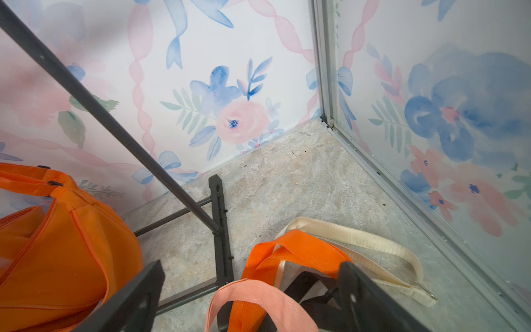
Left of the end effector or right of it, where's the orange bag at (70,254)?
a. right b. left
b
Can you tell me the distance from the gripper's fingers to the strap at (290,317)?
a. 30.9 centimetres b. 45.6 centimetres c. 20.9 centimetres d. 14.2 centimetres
c
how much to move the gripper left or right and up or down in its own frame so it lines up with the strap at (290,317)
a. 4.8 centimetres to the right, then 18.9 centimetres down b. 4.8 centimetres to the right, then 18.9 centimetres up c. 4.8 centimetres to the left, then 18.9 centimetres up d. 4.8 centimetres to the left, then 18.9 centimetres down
a
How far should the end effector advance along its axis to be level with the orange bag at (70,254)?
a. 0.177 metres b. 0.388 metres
a
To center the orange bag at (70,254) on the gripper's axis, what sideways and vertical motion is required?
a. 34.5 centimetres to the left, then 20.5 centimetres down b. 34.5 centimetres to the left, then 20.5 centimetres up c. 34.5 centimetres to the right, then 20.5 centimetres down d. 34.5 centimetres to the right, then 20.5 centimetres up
a
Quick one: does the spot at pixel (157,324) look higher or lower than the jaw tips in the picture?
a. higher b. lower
b
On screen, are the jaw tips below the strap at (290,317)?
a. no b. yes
a
